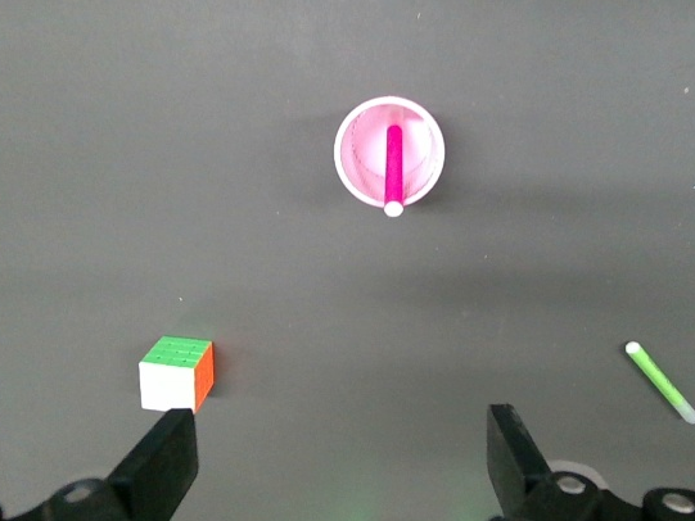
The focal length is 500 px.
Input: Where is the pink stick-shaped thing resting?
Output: It is resting in the round pink cup, with its white end over the rim.
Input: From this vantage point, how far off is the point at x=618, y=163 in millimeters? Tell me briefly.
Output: Approximately 477mm.
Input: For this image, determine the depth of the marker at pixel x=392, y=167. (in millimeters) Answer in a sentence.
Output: That's 411mm.
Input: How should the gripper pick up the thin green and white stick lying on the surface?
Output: Close the jaws gently across its narrow width near the middle so it doesn't roll or tip.
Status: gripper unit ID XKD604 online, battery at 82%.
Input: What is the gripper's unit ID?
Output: XKD604
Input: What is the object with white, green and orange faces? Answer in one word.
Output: Cube
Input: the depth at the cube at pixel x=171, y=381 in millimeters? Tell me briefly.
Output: Roughly 552mm.
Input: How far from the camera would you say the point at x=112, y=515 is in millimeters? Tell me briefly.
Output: Roughly 99mm from the viewpoint.
